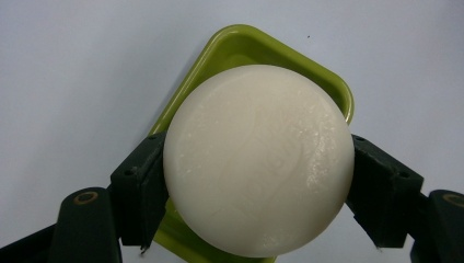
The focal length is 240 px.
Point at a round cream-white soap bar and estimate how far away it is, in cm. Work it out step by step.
Location: (258, 157)
Opposite edges: (191, 93), (325, 227)
Span in pixels = √((325 − 191)² + (227 − 93)²) = 190 px
True span ≈ 6.1 cm
Depth = focal length × true span / span in pixels = 240 × 6.1 / 190 = 7.7 cm
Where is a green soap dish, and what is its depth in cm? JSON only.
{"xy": [241, 46], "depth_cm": 14.8}
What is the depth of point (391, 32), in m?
0.18
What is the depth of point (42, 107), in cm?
16.4
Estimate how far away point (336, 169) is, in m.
0.07
